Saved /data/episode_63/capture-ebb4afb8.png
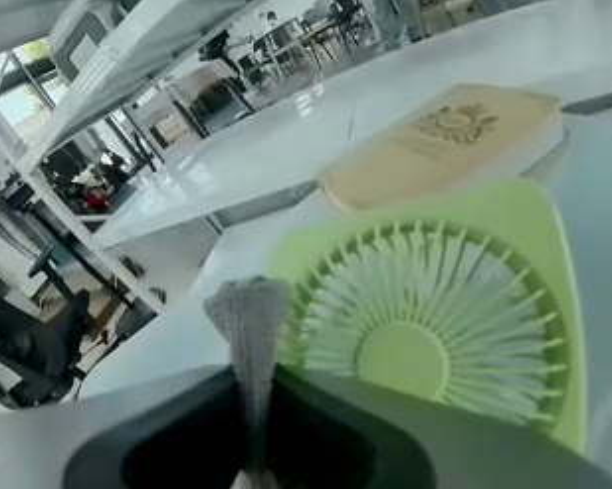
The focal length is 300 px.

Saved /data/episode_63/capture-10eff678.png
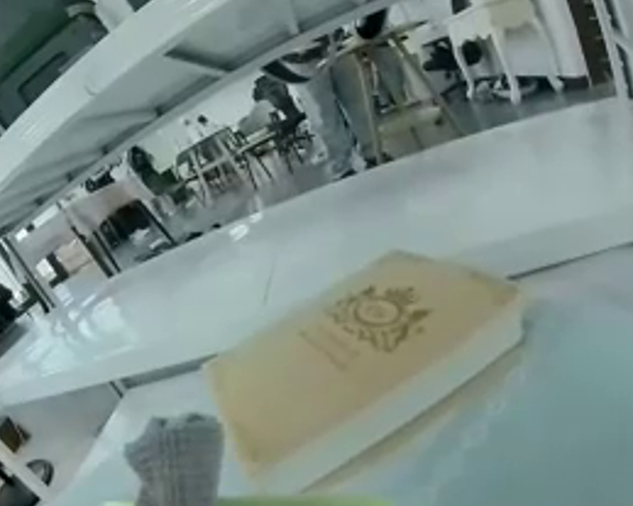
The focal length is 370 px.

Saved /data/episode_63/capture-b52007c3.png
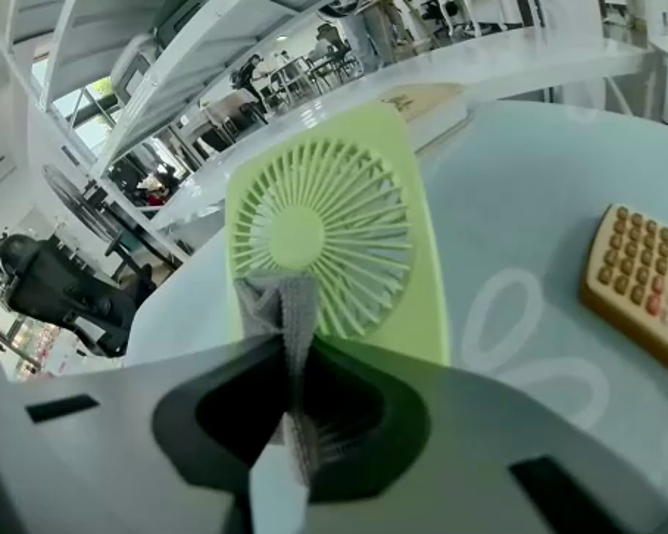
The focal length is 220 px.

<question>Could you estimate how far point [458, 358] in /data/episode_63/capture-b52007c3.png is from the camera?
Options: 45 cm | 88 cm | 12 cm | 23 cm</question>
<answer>12 cm</answer>
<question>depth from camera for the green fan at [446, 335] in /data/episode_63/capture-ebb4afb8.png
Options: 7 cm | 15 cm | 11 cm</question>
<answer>11 cm</answer>
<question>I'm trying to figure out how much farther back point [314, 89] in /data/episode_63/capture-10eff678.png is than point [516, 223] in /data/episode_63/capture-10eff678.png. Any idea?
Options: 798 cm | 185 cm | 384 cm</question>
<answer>185 cm</answer>
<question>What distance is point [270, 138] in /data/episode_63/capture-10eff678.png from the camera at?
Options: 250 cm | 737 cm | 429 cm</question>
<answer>429 cm</answer>
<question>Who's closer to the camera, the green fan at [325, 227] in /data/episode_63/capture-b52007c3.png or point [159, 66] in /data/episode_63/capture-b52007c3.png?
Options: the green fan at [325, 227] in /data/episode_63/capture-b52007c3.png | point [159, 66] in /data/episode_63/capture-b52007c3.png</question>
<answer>the green fan at [325, 227] in /data/episode_63/capture-b52007c3.png</answer>
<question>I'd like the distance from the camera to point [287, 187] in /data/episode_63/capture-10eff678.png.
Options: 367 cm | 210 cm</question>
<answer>367 cm</answer>
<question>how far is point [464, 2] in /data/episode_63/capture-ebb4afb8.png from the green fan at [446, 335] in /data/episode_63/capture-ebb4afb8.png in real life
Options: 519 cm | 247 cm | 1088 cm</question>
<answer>247 cm</answer>
